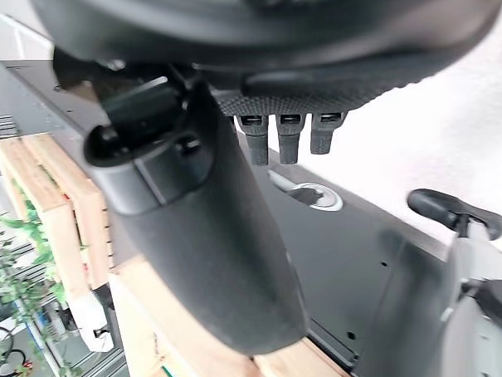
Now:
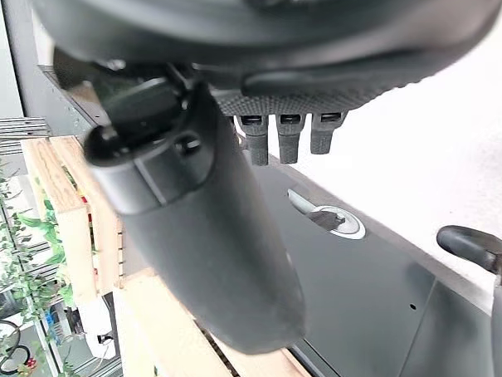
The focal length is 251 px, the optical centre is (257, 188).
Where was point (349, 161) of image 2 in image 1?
hidden
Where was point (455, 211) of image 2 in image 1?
[420, 177]
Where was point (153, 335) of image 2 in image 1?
[152, 312]
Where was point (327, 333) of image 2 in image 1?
[311, 294]
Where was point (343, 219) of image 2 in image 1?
[321, 194]
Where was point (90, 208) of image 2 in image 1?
[73, 204]
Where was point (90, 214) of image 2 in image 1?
[73, 210]
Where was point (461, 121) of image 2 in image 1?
[421, 94]
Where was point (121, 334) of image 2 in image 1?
[121, 317]
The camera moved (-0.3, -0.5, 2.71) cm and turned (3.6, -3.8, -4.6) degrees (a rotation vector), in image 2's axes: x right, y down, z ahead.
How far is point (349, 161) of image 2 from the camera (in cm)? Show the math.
In image 1: hidden, so can't triangulate
Estimated depth ~ 61.5 cm
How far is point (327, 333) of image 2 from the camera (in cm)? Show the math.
In image 1: (311, 294)
Lens distortion: small
Without the rotation = (311, 294) rotated by (-3.6, 3.8, 4.6) degrees = (321, 320)
Disparity in y = 320 - 333 = -13 px
Pixels from centre = 320 - 188 = 132 px
Depth = (focal length * move down - pixels from centre * move ahead) / disparity = (251 * (-0.5) - 132 * 2.71) / (-13) = (-125.5 - 357.72) / (-13) = -483.22 / (-13) = 37.2 cm
